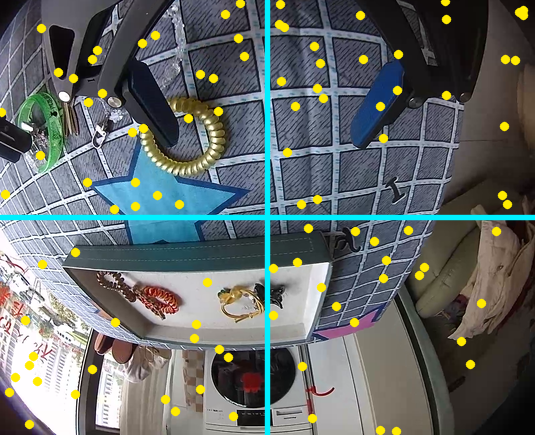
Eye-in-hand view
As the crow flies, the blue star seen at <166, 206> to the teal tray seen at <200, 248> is 4.4 cm.
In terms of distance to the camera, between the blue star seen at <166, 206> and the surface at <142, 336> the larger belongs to the surface at <142, 336>.
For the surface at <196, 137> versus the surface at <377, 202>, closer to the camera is the surface at <196, 137>.
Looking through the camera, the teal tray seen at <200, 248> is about 16.3 cm away.
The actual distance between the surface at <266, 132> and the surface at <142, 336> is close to 37.9 cm.
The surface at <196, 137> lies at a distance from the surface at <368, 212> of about 15.1 cm.
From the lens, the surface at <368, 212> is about 16.8 cm away.
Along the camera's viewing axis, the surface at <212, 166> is 13.4 cm out.
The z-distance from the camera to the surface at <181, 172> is 12.7 cm.
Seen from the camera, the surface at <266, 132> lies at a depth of 12.3 cm.
